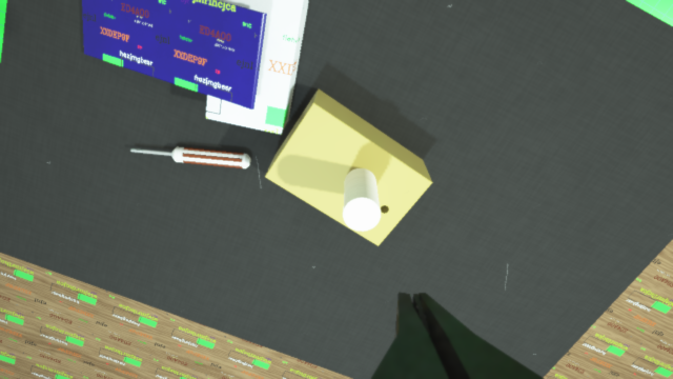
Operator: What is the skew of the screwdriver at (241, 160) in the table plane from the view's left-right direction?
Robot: 5 degrees
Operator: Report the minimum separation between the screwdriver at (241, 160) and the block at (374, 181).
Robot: 2.0 cm
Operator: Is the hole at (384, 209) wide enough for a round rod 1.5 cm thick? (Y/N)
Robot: N
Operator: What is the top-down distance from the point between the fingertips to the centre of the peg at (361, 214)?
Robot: 4.3 cm
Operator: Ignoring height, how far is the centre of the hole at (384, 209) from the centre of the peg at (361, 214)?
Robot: 2.9 cm
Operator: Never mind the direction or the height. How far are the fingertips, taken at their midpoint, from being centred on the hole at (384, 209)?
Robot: 6.4 cm
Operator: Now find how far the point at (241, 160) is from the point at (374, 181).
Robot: 11.8 cm
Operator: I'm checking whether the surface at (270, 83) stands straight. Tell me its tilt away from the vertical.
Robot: 90 degrees
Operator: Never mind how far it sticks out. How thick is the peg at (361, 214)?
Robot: 2.4 cm
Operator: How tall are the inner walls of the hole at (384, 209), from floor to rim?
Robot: 0.9 cm
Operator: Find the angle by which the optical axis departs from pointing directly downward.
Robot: 25 degrees
